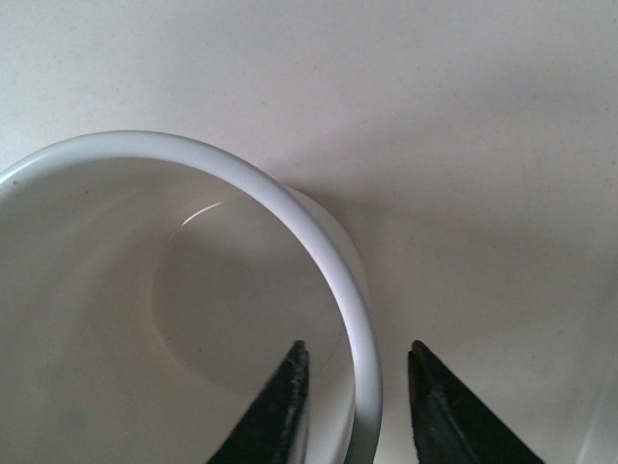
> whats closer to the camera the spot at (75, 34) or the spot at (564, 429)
spot at (564, 429)
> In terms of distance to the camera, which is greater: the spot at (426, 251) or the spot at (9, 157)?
spot at (9, 157)
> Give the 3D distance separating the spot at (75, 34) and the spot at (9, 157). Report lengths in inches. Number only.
2.2
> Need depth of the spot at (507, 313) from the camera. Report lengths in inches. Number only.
6.1
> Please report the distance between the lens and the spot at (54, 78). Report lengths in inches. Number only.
7.1
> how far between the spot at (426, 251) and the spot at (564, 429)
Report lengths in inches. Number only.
3.1
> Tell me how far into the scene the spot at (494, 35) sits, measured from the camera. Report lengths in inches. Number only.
6.0
